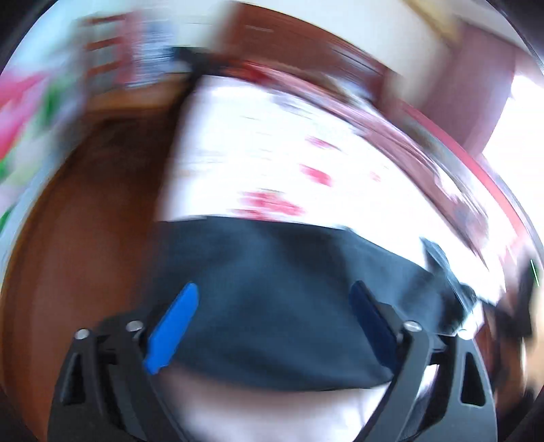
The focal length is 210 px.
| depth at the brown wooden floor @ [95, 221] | 0.721 m |
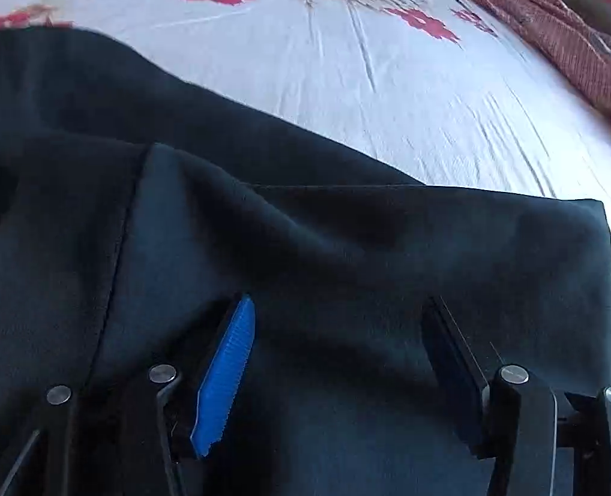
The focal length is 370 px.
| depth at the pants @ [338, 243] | 0.136 m |
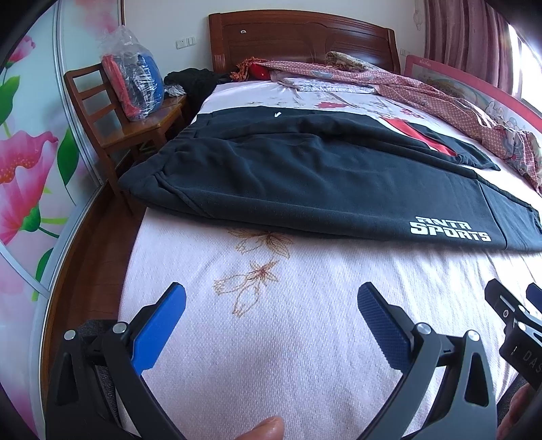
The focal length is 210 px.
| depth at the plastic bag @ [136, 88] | 0.755 m |
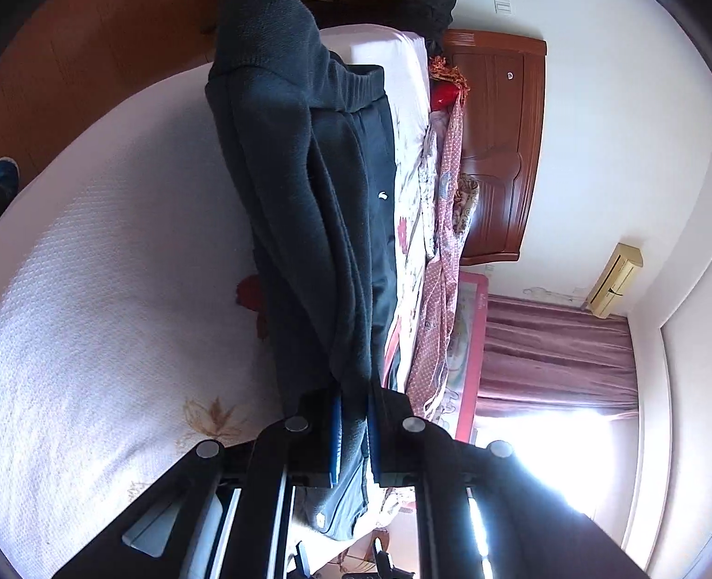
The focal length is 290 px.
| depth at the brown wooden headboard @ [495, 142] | 1.502 m |
